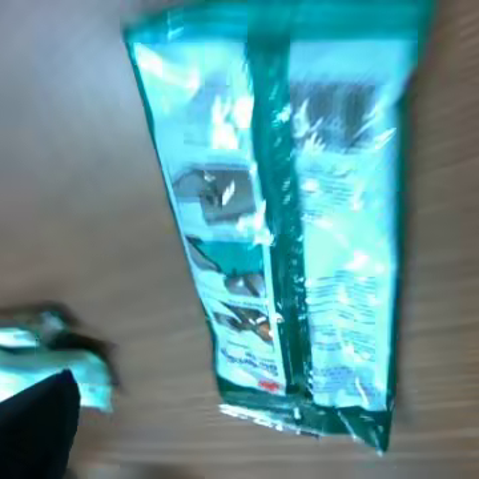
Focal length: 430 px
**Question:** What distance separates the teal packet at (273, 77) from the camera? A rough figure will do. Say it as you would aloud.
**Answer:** two hundred two millimetres

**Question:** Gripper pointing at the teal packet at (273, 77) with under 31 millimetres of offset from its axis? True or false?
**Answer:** false

